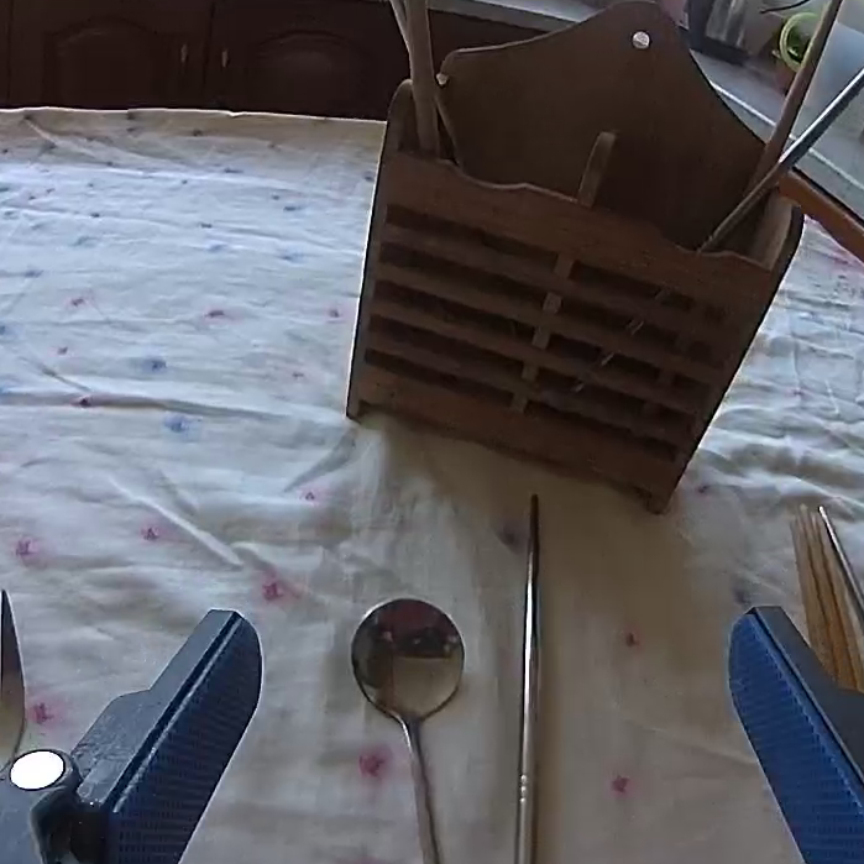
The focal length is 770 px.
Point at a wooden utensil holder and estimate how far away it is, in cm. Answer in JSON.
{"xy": [602, 372], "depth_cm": 28.4}
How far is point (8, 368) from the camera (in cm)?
28.0
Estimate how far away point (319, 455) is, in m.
0.291
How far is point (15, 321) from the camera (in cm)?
30.6
